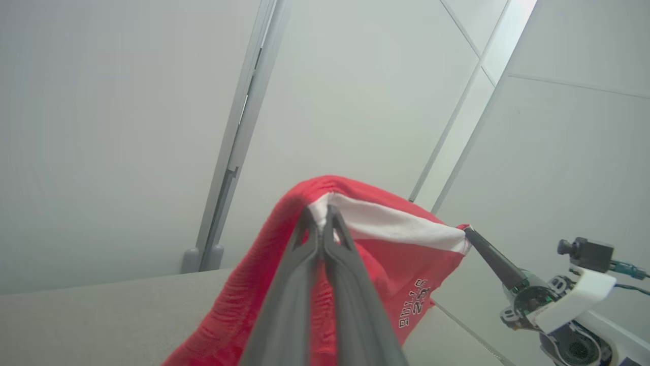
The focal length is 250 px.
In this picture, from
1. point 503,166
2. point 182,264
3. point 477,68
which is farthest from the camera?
point 477,68

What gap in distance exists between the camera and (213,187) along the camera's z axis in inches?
25.92

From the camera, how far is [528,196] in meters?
0.829

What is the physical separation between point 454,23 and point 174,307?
1.223m

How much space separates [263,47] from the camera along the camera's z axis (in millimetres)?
581

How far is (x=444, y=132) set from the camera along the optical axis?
1240 mm

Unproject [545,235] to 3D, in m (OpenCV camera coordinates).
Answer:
(0.721, 0.132, 0.791)

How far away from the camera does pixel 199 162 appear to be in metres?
0.607

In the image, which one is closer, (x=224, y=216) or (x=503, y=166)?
(x=224, y=216)

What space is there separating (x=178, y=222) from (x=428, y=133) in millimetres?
1074

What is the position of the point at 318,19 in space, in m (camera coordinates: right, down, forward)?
(-0.015, -0.445, 0.623)

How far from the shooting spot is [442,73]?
102.0 centimetres

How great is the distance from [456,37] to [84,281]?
1.419 metres

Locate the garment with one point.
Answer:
(386,239)

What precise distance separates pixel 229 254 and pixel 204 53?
559 millimetres

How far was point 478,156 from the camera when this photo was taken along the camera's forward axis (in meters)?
0.948

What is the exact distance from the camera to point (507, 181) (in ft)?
2.873

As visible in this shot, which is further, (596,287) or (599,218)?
(599,218)
